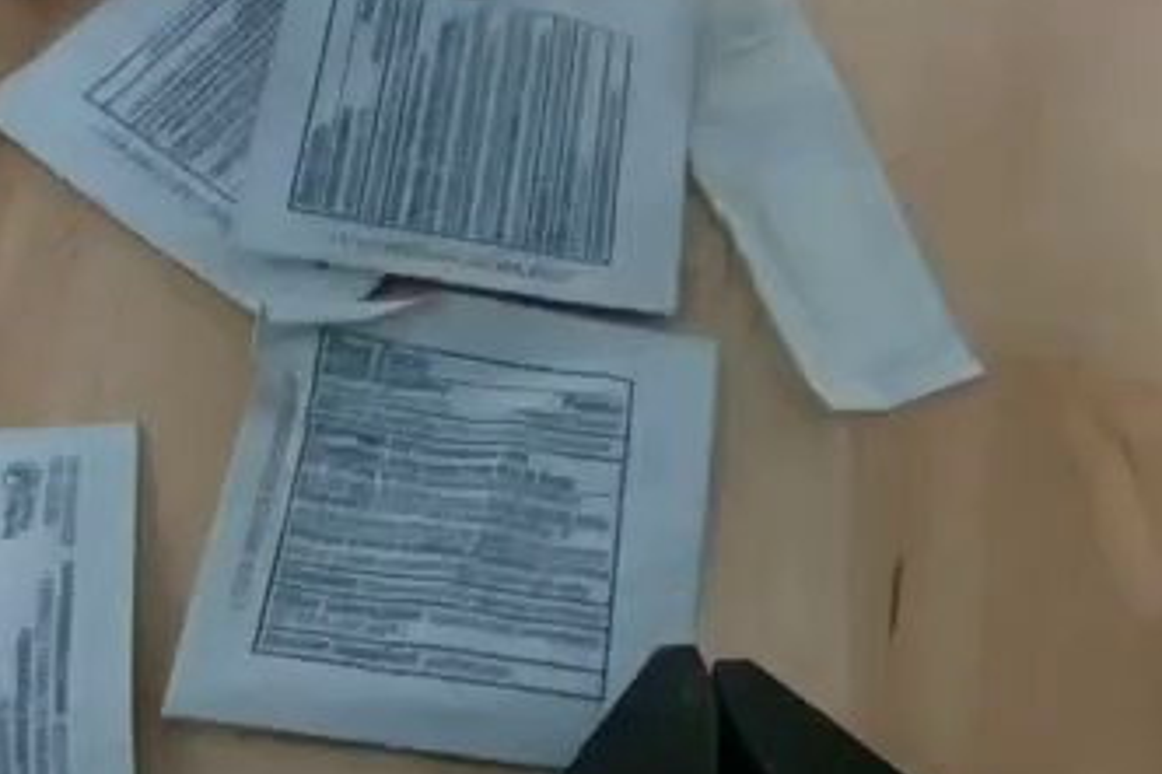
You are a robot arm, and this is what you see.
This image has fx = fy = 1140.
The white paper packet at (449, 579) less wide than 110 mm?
Yes.
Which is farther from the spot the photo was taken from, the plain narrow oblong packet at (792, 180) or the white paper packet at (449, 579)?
The plain narrow oblong packet.
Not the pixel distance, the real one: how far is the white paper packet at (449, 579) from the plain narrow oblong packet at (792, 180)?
65 mm.
